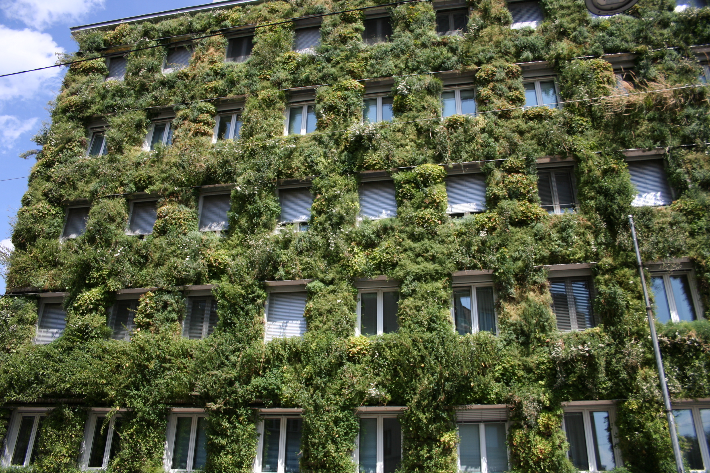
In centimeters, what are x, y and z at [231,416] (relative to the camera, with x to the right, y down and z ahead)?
(-376, 545, 1506)

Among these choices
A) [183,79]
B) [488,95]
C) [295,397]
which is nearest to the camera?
[295,397]

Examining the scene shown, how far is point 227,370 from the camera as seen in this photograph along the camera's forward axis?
15445 mm

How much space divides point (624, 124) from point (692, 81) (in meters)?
2.85

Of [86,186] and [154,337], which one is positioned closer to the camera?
[154,337]

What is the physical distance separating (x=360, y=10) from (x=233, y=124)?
284 inches

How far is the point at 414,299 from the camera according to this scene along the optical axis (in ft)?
50.2

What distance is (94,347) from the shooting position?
17.0 metres

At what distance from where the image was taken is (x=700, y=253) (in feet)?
47.4

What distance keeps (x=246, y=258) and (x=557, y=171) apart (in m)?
11.0

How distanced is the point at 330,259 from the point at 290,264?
1393 millimetres

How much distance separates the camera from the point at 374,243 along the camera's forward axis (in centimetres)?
1644

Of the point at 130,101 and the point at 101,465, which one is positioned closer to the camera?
the point at 101,465

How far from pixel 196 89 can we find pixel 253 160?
17.7 feet

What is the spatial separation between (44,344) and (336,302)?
11.6 metres

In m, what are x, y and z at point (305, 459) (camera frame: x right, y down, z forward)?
(-1.44, 6.45, 14.38)

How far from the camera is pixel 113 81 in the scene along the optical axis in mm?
22734

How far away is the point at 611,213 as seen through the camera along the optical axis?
49.7ft

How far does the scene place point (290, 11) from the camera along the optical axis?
71.8 feet

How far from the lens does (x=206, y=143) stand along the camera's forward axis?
20.2 metres

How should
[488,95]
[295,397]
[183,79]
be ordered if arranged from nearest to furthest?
1. [295,397]
2. [488,95]
3. [183,79]

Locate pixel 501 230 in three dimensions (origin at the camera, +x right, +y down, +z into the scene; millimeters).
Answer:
(4620, -193, 15711)

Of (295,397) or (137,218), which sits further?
(137,218)
